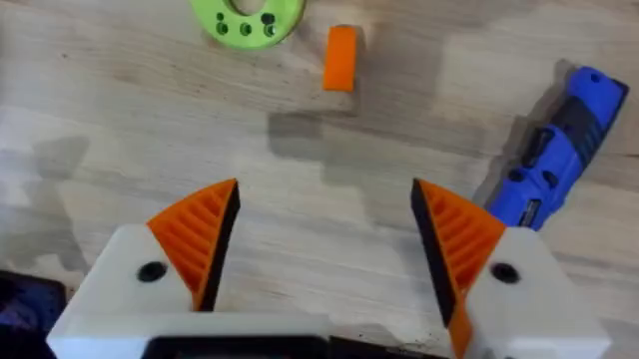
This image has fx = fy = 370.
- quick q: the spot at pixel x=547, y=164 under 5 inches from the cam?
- no
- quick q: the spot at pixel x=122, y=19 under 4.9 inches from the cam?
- no
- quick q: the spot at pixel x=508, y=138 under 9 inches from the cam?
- no
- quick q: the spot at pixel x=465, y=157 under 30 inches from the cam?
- yes
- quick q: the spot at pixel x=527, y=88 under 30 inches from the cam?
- yes
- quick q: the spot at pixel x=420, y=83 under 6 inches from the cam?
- no
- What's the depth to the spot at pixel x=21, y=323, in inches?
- about 16.8 inches
